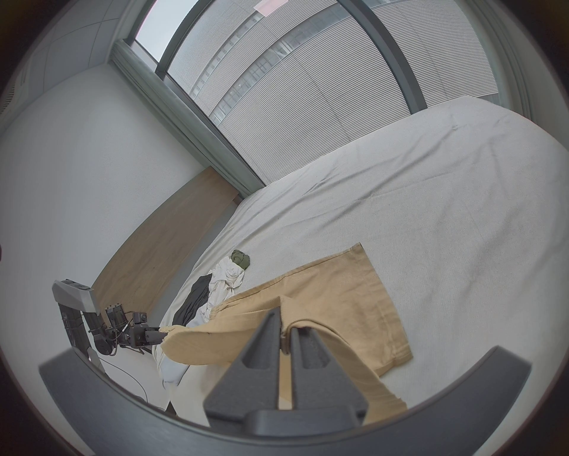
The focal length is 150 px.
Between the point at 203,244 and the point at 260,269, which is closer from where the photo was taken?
the point at 260,269

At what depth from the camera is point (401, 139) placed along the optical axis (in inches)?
19.00

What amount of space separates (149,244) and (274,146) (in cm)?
116.3

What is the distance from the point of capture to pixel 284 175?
1301mm

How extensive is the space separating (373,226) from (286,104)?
106.6cm

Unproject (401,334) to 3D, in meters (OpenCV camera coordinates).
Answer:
(0.153, 0.138, 0.145)

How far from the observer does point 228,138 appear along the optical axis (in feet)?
4.00

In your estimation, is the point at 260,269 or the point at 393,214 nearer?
the point at 393,214

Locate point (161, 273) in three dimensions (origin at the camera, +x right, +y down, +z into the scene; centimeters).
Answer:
(-78.6, 28.4, 80.0)

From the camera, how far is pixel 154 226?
0.85m

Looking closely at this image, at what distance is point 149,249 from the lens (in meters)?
0.79

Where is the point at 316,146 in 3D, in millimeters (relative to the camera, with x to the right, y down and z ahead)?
(239, -610, 1054)

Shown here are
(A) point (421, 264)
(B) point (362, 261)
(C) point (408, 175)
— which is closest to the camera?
(A) point (421, 264)

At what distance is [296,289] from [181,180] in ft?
4.22

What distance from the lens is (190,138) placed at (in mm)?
1095

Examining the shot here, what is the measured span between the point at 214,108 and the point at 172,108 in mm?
363

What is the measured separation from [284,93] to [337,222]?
3.380ft

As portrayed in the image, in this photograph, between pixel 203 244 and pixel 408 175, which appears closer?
pixel 408 175

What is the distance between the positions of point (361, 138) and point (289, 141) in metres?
0.55

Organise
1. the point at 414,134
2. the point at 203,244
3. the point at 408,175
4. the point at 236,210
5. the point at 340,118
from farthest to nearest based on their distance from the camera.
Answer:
1. the point at 236,210
2. the point at 203,244
3. the point at 340,118
4. the point at 414,134
5. the point at 408,175

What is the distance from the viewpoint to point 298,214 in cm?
58.3

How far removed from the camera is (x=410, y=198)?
0.30 m

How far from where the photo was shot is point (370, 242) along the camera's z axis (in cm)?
30.2
